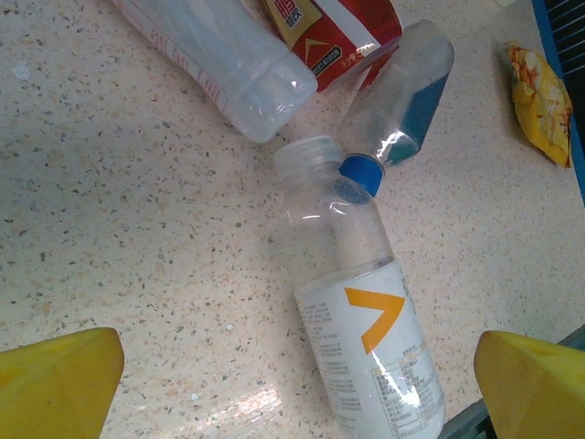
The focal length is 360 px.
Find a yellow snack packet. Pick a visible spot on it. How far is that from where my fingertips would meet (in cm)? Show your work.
Where the fingertips would meet: at (297, 349), depth ≈ 9.3 cm
Yellow snack packet: at (539, 101), depth ≈ 42.8 cm
Ahead = object depth - fingertip depth = 42.8 - 9.3 = 33.5 cm
Right of the fingertips ≈ 30.0 cm
Down from the fingertips ≈ -17.8 cm
Total distance = √(ahead² + right² + down²) = √(33.5² + 30.0² + (-17.8)²) = 48.4 cm
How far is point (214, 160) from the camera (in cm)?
22.4
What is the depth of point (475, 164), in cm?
38.0
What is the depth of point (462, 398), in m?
0.31
